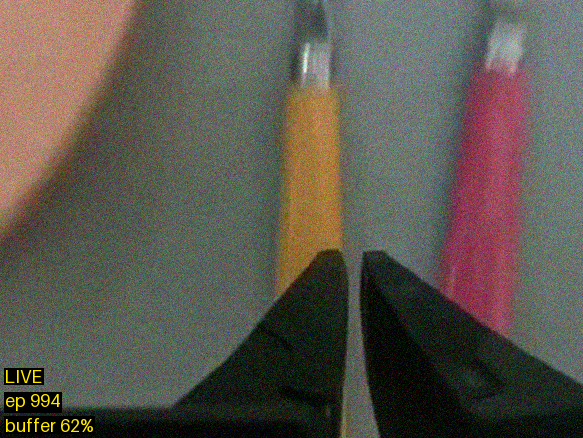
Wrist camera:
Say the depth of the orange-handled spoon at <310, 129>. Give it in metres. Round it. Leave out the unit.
0.16

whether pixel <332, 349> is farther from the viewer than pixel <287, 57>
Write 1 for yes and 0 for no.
0

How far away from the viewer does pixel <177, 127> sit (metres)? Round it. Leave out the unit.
0.18

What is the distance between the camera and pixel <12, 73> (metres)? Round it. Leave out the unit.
0.17

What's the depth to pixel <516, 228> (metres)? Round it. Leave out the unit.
0.16

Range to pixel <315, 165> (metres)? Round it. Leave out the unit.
0.16

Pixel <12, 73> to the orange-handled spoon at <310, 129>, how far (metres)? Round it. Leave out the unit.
0.09

